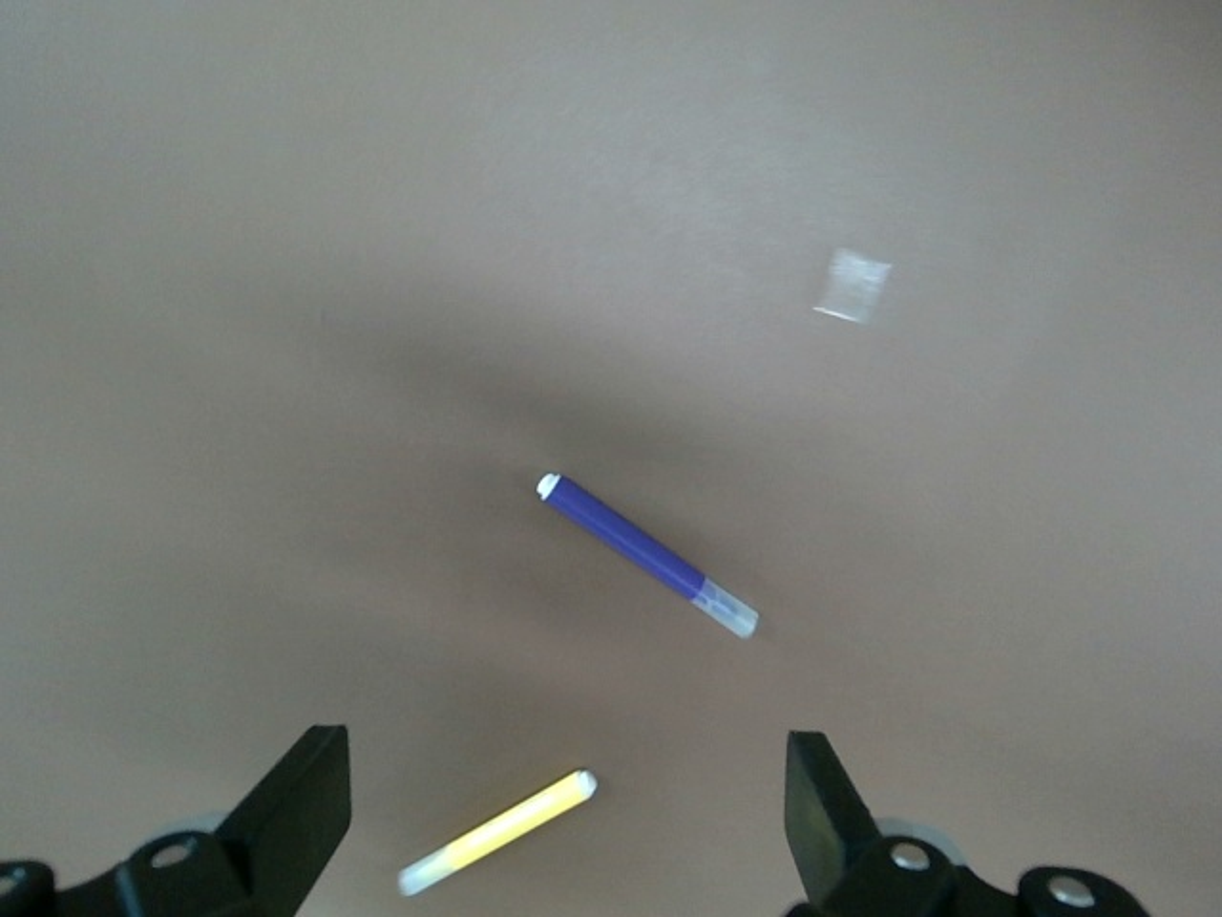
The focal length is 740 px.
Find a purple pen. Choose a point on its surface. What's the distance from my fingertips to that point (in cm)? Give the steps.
Where the fingertips would meet: pixel (570, 746), depth ≈ 16.4 cm
Purple pen: pixel (646, 554), depth ≈ 37.7 cm
Forward = object depth - fingertip depth = 37.7 - 16.4 = 21.3 cm
Right of the fingertips ≈ 2.5 cm
Down from the fingertips ≈ -1.8 cm
Distance = √(forward² + right² + down²) = √(21.3² + 2.5² + (-1.8)²) = 21.5 cm
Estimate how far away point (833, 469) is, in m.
0.366
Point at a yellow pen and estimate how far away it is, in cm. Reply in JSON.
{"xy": [497, 835], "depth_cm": 41.8}
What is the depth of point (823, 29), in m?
0.315
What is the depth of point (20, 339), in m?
0.361
